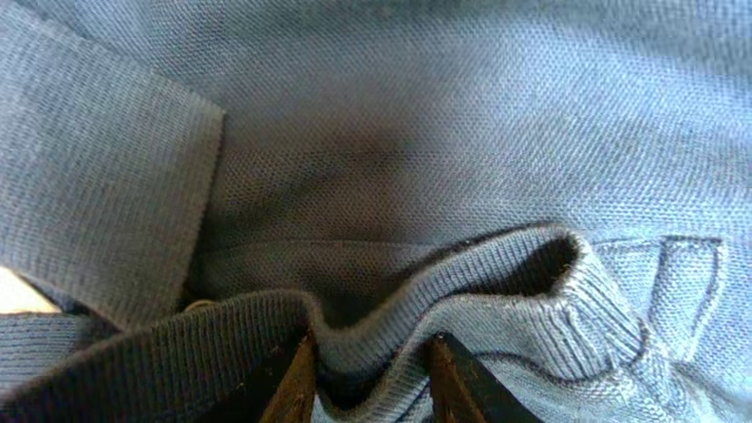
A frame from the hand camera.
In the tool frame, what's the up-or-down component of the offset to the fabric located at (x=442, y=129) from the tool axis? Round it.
That's 2 inches up, gripper frame.

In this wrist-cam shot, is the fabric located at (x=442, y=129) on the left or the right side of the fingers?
Pretty sure it's right.

